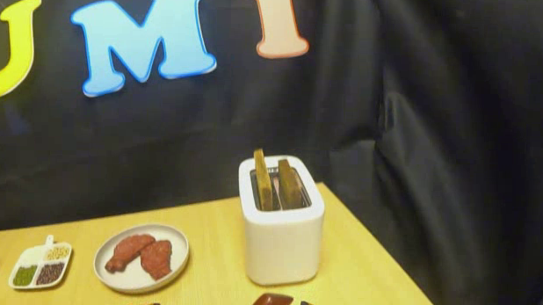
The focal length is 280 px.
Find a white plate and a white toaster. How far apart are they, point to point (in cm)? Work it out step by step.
White plate: at (136, 283), depth ≈ 48.1 cm
White toaster: at (281, 234), depth ≈ 39.0 cm
Difference across the image ≈ 27.9 cm
Depth difference = 48.1 − 39.0 = 9.1 cm
Straight-line distance = √(difference across the image² + depth difference²) = √(27.9² + 9.1²) = 29.3 cm
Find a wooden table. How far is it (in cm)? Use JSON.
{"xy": [354, 255], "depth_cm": 48.7}
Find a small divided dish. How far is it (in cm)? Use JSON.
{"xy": [40, 265], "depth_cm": 52.3}
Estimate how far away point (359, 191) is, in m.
0.836
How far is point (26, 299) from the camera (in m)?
0.438
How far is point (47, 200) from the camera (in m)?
0.711
